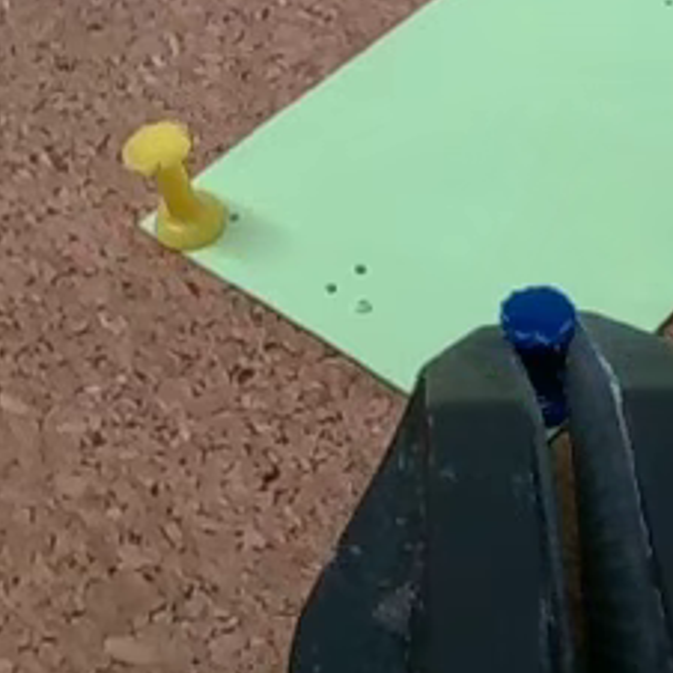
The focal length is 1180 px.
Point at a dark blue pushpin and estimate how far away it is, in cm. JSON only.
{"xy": [534, 320], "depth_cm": 9.8}
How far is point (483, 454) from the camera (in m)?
0.077
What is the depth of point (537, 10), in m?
0.149
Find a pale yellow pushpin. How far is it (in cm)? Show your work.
Position in the image: (174, 186)
Opposite edges: (140, 126), (202, 249)
Span in the image = sqrt((202 - 140)^2 + (249 - 126)^2) = 138 px
Physical span ≈ 1.4 cm
Distance from the camera = focal length * physical span / span in the image = 1180 * 1.4 / 138 = 12.0 cm
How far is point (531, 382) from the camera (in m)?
0.088
